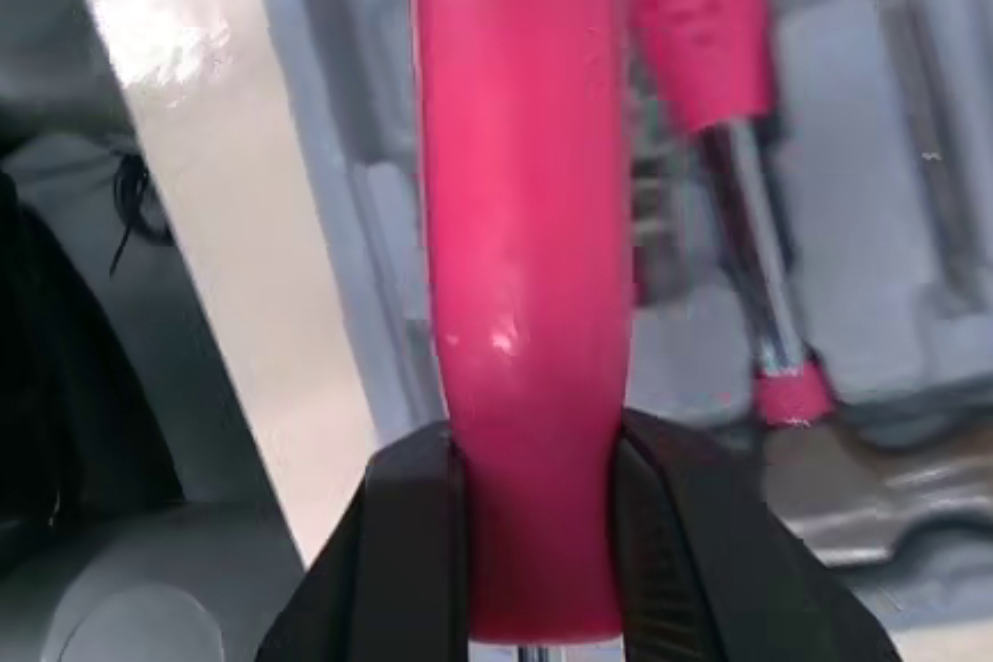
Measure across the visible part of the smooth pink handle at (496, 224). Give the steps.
Actual span: about 1.9 cm
Edges: (427, 227), (625, 221)
Apparent span = sqrt((625 - 427)^2 + (227 - 221)^2) = 198 px
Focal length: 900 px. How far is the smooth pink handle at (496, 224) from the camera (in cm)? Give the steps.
Depth = focal length * actual span / apparent span = 900 * 1.9 / 198 = 8.6 cm
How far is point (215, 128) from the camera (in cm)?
20.2
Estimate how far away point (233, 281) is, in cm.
20.4
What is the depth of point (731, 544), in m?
0.070
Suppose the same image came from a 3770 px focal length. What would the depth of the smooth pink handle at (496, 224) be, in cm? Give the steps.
Depth = focal length * actual span / apparent span = 3770 * 1.9 / 198 = 36.2 cm
